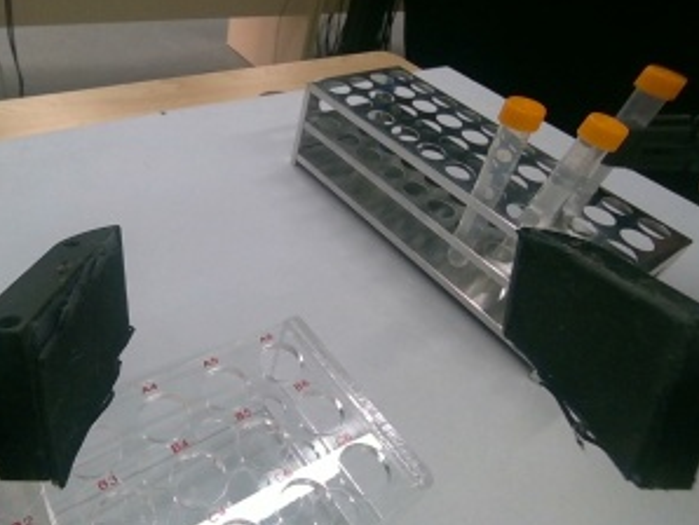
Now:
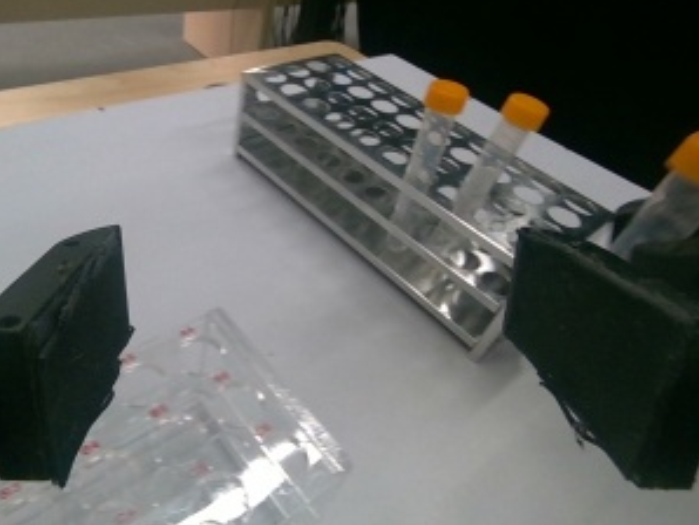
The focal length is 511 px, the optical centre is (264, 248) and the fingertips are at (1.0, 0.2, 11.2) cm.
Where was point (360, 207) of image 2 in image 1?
[420, 219]
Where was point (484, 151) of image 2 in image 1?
[554, 171]
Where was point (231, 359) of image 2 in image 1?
[309, 367]
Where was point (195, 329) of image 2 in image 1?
[274, 336]
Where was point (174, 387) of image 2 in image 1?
[255, 392]
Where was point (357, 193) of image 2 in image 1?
[419, 205]
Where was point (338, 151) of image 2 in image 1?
[402, 163]
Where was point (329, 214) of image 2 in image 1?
[387, 224]
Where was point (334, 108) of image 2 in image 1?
[397, 121]
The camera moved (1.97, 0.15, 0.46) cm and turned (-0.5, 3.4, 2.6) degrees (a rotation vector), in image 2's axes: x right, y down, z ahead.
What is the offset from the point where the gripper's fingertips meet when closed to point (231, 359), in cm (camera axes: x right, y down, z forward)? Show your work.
Match in image 1: (309, 367)
Lens distortion: small
Without the rotation = (309, 367) rotated by (0.5, -3.4, -2.6) degrees = (284, 360)
Disparity in x = 284 − 231 = 53 px
Pixels from centre = 284 − 264 = 20 px
Depth = (focal length × move right − pixels from centre × move ahead) / disparity = (511 × 1.97 − 20 × 0.46) / 53 = (1006.67 − 9.2) / 53 = 997.47 / 53 = 18.8 cm
Right of the camera = (x − centre x) × depth / focal length = (231 − 264) × 18.8 / 511 = -1.2 cm
Down from the camera = (y − centre y) × depth / focal length = (359 − 248) × 18.8 / 511 = 4.1 cm
From the fingertips = (right, down, depth) − fingertips = (-1.2, 4.1, 18.8) − (1.0, 0.2, 11.2) = (-2.2, 3.9, 7.6) cm
If I closed now, would that point be between the fingertips? no
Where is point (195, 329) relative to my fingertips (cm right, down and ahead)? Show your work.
Match in image 1: (274, 336)
Lens distortion: small
Without the rotation = (274, 336) rotated by (0.5, -3.4, -2.6) degrees = (248, 332)
Disparity in x = 248 − 195 = 53 px
Pixels from centre = 248 − 264 = -16 px
Depth = (focal length × move right − pixels from centre × move ahead) / disparity = (511 × 1.97 − (-16) × 0.46) / 53 = (1006.67 − (-7.36)) / 53 = 1014.03 / 53 = 19.1 cm
Right of the camera = (x − centre x) × depth / focal length = (195 − 264) × 19.1 / 511 = -2.6 cm
Down from the camera = (y − centre y) × depth / focal length = (329 − 248) × 19.1 / 511 = 3.0 cm
From the fingertips = (right, down, depth) − fingertips = (-2.6, 3.0, 19.1) − (1.0, 0.2, 11.2) = (-3.6, 2.8, 7.9) cm
If I closed now, would that point be between the fingertips? no
